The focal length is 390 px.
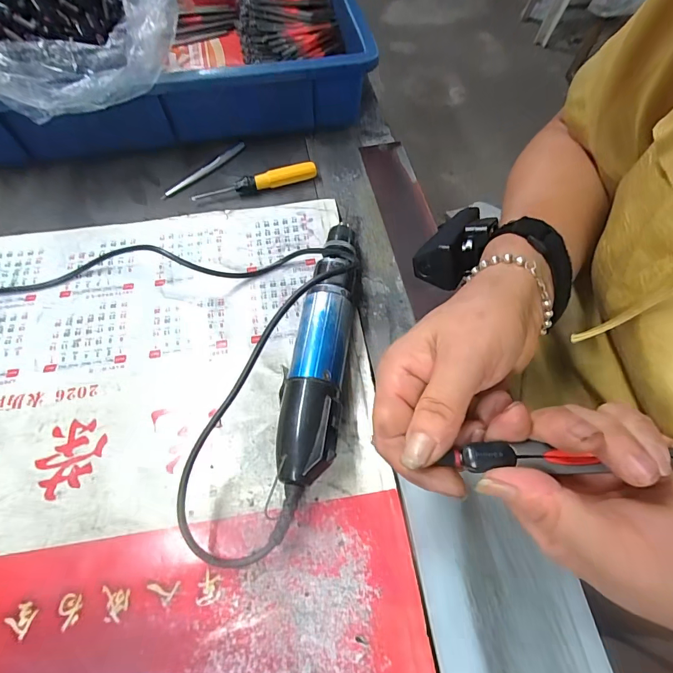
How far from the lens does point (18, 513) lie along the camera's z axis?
265 mm

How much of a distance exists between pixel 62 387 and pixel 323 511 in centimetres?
22.3

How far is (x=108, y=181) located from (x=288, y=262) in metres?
0.231

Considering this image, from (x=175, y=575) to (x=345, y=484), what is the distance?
12.0cm

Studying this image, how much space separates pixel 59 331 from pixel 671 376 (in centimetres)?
42.6

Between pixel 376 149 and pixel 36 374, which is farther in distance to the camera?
pixel 376 149

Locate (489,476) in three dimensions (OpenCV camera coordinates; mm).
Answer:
(68, 62, 175)

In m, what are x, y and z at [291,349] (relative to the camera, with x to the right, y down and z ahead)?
(-0.037, 0.010, 0.320)

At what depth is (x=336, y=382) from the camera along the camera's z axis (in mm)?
272

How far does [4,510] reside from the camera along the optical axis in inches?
10.46

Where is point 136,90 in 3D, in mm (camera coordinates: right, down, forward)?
(-184, -226, 363)

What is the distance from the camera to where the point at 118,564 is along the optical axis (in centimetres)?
25.0

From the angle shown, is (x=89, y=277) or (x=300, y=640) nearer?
(x=300, y=640)

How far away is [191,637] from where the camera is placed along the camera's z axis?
0.761ft

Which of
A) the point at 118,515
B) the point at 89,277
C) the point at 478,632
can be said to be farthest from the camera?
the point at 89,277

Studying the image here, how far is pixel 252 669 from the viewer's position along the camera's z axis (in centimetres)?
22.4

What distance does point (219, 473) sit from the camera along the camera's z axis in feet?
0.900

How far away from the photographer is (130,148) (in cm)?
42.7

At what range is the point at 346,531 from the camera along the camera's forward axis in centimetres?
25.7

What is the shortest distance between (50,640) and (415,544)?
0.732ft

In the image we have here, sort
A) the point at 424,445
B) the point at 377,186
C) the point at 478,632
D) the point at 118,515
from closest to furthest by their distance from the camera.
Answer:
the point at 424,445 < the point at 478,632 < the point at 118,515 < the point at 377,186

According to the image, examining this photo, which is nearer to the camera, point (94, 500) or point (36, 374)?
point (94, 500)

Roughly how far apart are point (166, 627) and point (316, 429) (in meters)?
0.145
